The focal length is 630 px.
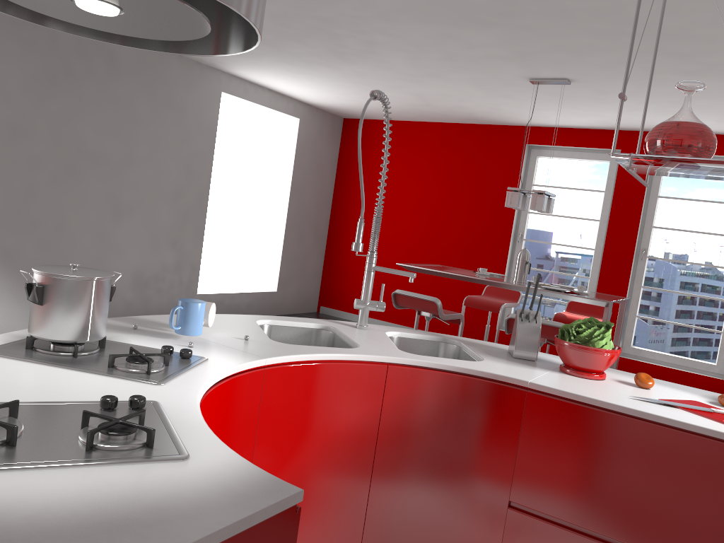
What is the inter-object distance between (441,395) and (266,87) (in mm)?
5547

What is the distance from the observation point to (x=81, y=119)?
516 centimetres

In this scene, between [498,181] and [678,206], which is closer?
[678,206]

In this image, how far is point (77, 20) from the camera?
1383mm

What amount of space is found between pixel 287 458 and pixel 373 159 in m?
6.40

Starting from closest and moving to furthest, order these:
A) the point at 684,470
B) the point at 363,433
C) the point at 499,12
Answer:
the point at 684,470, the point at 363,433, the point at 499,12

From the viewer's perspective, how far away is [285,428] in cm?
191

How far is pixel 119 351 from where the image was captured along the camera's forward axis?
163 cm

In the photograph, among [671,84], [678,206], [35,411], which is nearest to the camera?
[35,411]

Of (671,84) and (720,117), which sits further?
(720,117)

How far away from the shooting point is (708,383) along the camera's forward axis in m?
6.02

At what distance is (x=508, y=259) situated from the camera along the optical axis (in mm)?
7086

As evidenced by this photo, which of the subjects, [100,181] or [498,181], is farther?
[498,181]

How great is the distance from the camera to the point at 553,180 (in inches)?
273

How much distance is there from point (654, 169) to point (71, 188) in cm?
457

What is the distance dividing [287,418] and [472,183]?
579cm

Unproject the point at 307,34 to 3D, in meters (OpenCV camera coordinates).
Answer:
(-0.40, -1.74, 4.62)

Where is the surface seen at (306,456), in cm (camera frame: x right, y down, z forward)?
(-18, 59, 198)

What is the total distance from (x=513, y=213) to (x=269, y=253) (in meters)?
2.97

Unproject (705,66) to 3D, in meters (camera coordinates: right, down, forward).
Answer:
(2.21, -1.32, 4.03)

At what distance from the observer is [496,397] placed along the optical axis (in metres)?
2.04

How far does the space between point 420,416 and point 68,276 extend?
1.18 meters

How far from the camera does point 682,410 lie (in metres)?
1.90
